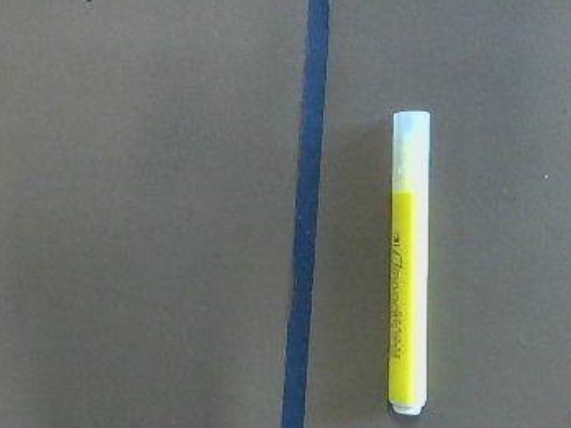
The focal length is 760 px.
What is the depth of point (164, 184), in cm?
36.0
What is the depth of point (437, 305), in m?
0.341
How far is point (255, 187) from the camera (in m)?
0.353
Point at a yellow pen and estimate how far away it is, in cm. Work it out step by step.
Pixel: (409, 228)
Endpoints: (406, 414), (411, 112)
Apparent size = √((411 - 406)² + (414 - 112)²) = 302 px
True size ≈ 13.2 cm
Depth = focal length × true size / apparent size = 760 × 13.2 / 302 = 33.2 cm
